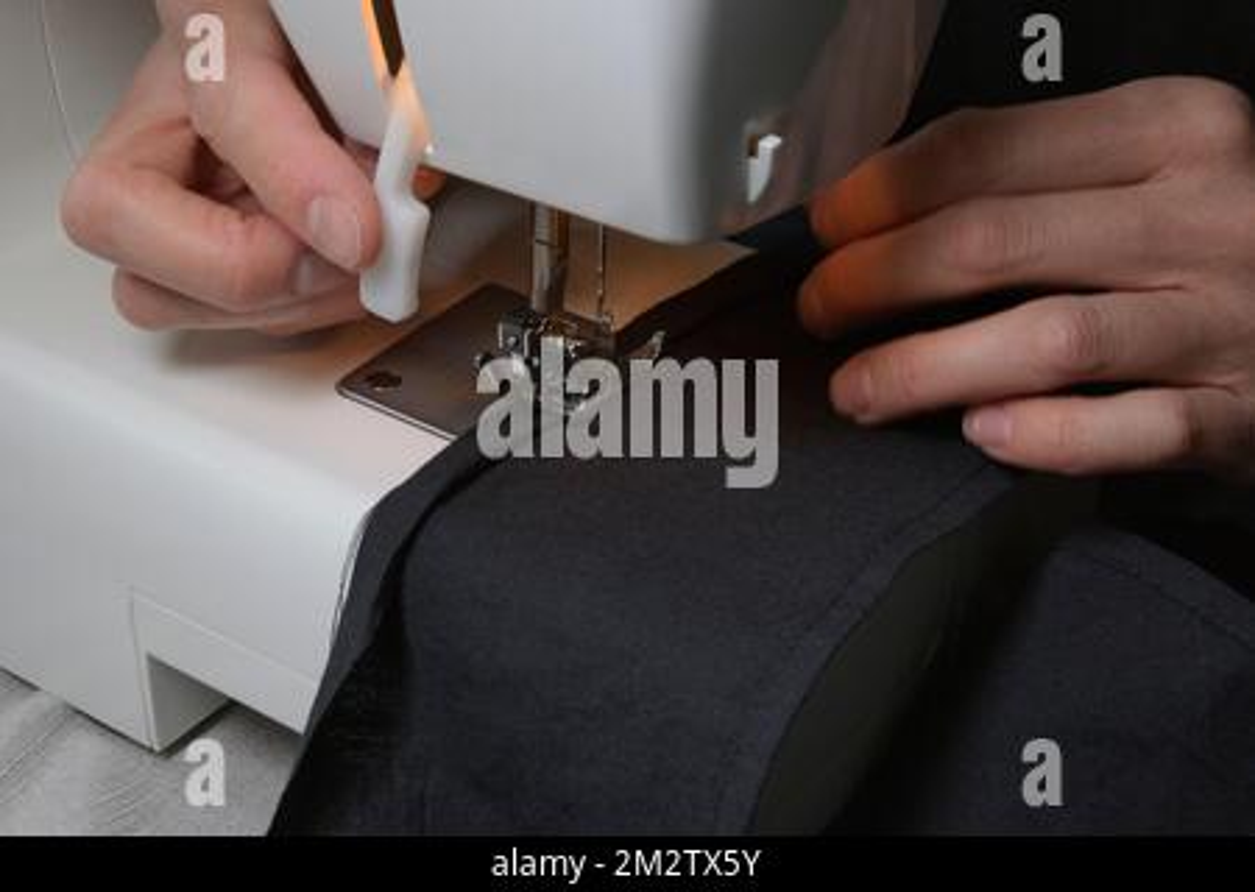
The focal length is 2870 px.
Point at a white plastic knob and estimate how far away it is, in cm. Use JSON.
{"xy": [400, 210], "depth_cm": 61.2}
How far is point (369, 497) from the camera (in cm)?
63.8
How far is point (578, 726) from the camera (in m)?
0.59
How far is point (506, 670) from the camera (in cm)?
59.7
